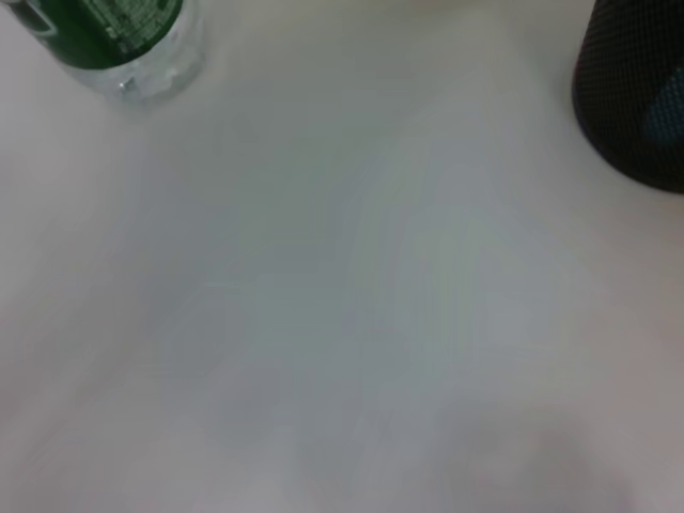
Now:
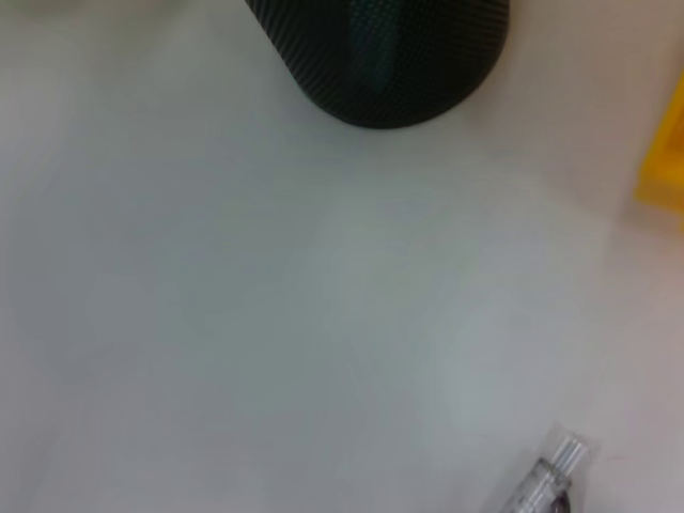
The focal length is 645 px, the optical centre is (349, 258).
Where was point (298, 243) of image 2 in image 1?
[517, 257]
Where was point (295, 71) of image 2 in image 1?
[599, 98]
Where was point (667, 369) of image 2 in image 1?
out of view
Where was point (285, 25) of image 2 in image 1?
[646, 57]
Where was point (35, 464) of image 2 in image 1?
[187, 354]
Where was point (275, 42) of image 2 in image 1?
[606, 66]
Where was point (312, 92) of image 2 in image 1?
[598, 124]
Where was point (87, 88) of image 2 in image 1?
[362, 32]
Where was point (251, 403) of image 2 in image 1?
[417, 387]
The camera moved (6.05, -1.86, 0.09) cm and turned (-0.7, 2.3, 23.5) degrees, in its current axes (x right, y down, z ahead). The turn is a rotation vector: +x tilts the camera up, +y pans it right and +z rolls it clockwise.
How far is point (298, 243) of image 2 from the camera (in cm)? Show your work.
Same point in image 1: (517, 257)
Lens distortion: small
With the camera's turn undone = (517, 257) rotated by (0.7, -2.3, -23.5) degrees = (475, 188)
Disparity in x = 475 - 298 = 177 px
Pixels from centre = 475 - 349 = 126 px
Depth = (focal length * move right - pixels from centre * move ahead) / disparity = (645 * 6.05 - 126 * 0.09) / 177 = (3902.25 - 11.34) / 177 = 3890.91 / 177 = 22.0 cm
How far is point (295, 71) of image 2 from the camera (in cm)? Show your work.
Same point in image 1: (599, 98)
Lens distortion: small
With the camera's turn undone = (599, 98) rotated by (0.7, -2.3, -23.5) degrees = (486, 11)
Disparity in x = 486 - 295 = 191 px
Pixels from centre = 486 - 349 = 137 px
Depth = (focal length * move right - pixels from centre * move ahead) / disparity = (645 * 6.05 - 137 * 0.09) / 191 = (3902.25 - 12.33) / 191 = 3889.92 / 191 = 20.4 cm
